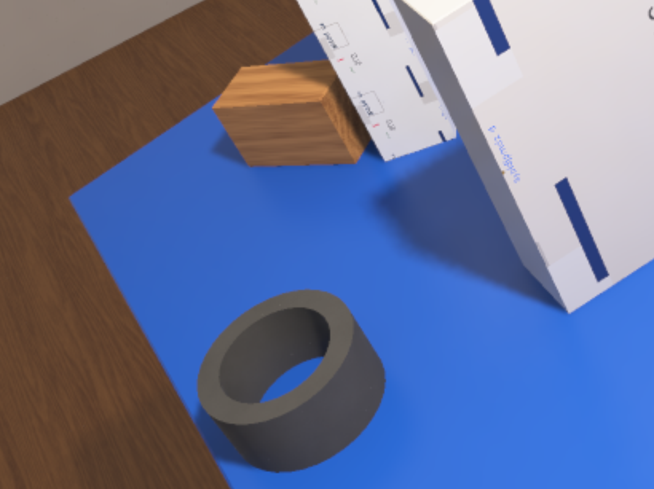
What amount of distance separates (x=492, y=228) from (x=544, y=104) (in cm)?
18.1

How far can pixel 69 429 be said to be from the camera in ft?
8.036

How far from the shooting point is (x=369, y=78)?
892 millimetres

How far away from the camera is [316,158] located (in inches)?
38.26

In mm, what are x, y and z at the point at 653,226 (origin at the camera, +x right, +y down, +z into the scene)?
(193, -10, 729)

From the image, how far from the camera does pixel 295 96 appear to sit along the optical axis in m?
0.937

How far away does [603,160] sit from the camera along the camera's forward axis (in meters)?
0.692

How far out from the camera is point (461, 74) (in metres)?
0.634

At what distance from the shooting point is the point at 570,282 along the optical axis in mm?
728

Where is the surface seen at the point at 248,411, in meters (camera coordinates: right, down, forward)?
(-0.046, 0.098, 0.732)

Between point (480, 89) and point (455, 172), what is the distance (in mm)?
252

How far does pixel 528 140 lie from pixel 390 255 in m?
0.210

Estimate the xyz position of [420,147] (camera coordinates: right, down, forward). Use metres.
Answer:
(0.070, -0.073, 0.930)

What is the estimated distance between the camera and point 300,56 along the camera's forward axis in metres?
1.121

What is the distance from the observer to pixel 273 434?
727 millimetres
